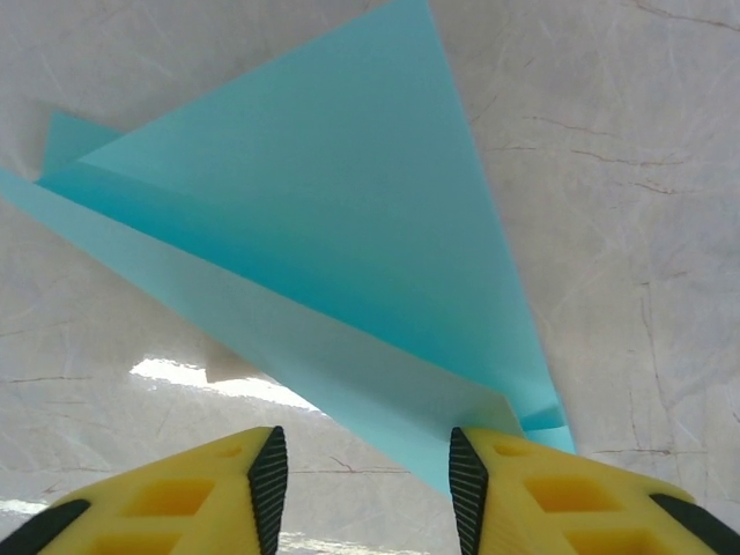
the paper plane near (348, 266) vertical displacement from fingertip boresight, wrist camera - 2.9 cm up.
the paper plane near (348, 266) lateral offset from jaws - 0.4 cm left.
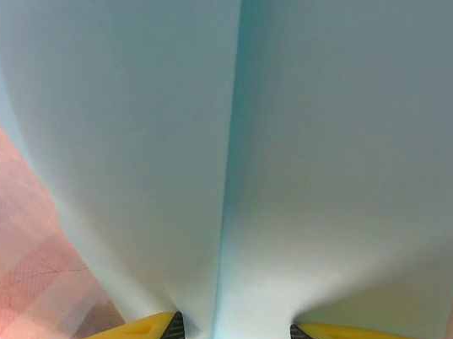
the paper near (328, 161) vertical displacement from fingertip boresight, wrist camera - 5.7 cm up.
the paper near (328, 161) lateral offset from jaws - 1.1 cm right.
